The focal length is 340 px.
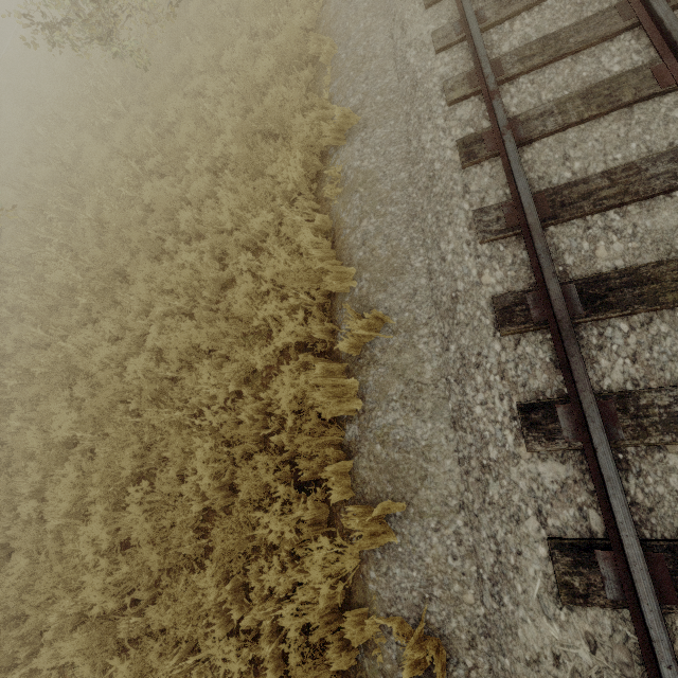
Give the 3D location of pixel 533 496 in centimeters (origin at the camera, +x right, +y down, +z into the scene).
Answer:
(157, 127, 273)

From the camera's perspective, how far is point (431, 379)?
3.50m

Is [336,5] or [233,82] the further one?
[233,82]

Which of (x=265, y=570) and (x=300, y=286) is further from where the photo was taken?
(x=300, y=286)

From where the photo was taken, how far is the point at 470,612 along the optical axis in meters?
2.79

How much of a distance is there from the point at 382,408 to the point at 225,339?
9.51 ft

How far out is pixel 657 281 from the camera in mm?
2777

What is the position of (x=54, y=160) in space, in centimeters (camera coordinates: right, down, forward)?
(-800, -502, 953)

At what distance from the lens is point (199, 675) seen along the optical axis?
13.1ft

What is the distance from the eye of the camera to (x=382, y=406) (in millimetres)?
3645

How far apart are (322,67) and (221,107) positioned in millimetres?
2296

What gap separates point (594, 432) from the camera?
2.51 metres

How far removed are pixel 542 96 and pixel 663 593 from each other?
4.65 meters

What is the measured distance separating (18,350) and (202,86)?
7468 millimetres

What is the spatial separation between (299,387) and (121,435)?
11.0ft

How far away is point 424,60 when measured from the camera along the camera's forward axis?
4715mm

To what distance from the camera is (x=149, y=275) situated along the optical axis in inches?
256

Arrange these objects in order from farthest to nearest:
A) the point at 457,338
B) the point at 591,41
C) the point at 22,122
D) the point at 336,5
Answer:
the point at 22,122 > the point at 336,5 > the point at 591,41 > the point at 457,338

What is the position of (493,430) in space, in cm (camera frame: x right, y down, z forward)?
(137, 81, 301)

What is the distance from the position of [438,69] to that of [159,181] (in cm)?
619

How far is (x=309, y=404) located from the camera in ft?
14.3

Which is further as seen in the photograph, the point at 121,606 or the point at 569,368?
the point at 121,606

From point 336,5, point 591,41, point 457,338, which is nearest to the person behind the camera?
point 457,338
